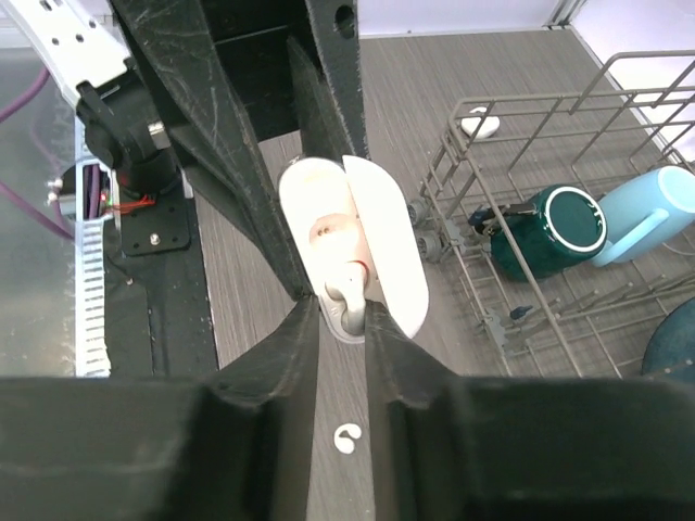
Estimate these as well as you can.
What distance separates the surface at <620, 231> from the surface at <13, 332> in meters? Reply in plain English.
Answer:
I'd say 0.634 meters.
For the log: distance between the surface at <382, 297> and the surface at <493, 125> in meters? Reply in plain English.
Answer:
Around 0.542 meters, point to point.
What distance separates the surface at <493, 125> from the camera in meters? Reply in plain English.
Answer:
Depth: 0.602 meters.
